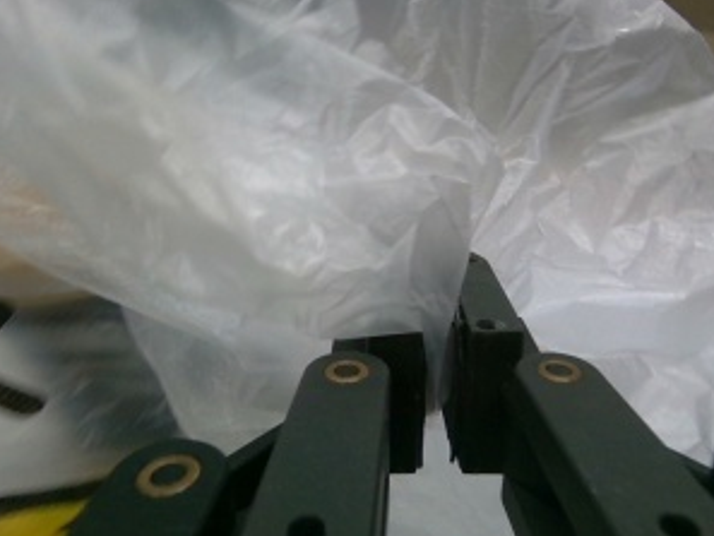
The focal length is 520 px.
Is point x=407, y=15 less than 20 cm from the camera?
Yes.
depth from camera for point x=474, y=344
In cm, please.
About 6.3 cm.
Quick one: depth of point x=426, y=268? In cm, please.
About 7.3 cm.
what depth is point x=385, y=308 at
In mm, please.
About 72 mm.
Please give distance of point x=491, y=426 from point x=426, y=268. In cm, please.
About 2.3 cm.
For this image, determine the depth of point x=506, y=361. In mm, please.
About 64 mm.
